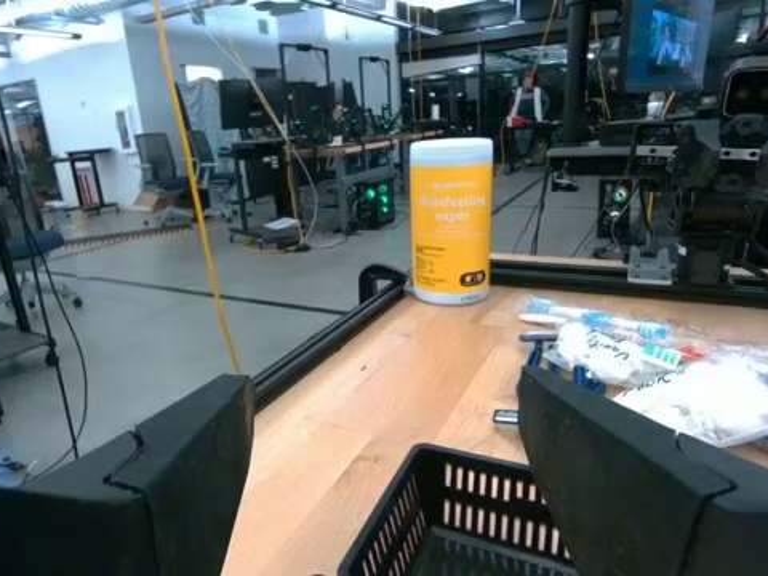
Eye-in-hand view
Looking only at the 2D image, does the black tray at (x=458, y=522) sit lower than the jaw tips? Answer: yes
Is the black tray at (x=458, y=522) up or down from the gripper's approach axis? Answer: down
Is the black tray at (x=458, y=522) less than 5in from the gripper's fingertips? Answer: no
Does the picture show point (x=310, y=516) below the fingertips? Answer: yes
